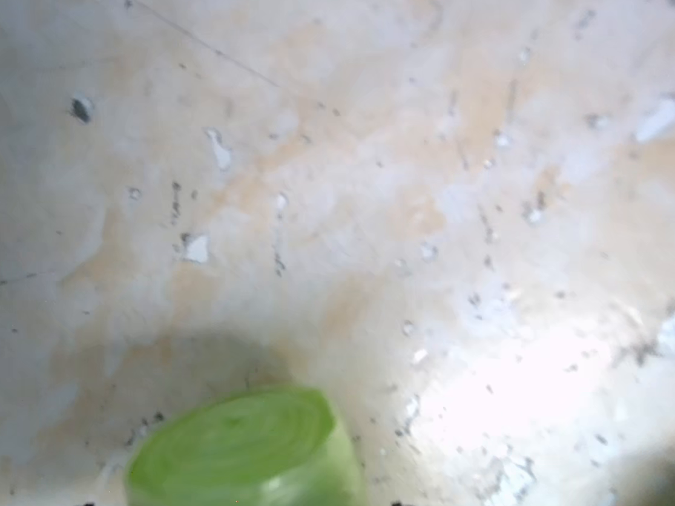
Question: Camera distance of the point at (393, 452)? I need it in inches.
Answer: 4.3 inches from the camera.

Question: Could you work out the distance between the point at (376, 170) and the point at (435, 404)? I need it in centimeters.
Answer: Roughly 5.9 centimeters.

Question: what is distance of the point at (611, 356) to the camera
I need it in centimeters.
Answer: Looks like 11.5 centimeters.

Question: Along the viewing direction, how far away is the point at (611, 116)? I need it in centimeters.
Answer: It's 11.2 centimeters away.

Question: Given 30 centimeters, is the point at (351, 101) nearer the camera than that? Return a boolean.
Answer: true

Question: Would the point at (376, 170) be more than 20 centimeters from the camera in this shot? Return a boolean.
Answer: false

